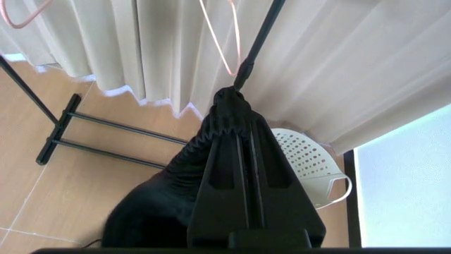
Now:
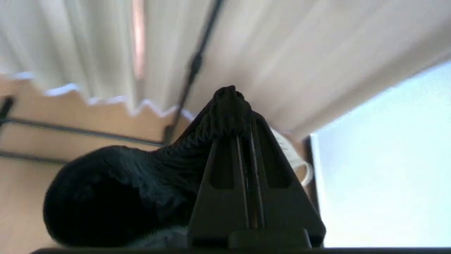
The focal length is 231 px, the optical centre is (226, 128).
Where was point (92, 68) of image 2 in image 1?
[147, 71]
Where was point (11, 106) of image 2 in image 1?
[79, 102]
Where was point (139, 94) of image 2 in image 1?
[185, 97]
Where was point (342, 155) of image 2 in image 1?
[387, 173]
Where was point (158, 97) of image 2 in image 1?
[202, 101]
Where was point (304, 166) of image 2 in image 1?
[346, 180]
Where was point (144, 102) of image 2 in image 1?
[188, 105]
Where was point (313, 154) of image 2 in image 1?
[355, 168]
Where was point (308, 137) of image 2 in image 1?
[351, 152]
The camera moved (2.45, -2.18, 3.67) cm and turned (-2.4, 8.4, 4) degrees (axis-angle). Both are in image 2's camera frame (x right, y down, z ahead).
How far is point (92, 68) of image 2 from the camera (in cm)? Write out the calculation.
Same point in image 1: (147, 71)
Lens distortion: small
Corrected for the turn = (147, 71) rotated by (2.4, -8.4, -4) degrees = (101, 64)
Disparity in x = 101 - 92 = 9 px, too small to triangulate
Depth by eye ≈ 96.5 cm
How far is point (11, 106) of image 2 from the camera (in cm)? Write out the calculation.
Same point in image 1: (79, 102)
Lens distortion: too large to triangulate
Depth by eye ≈ 107.6 cm
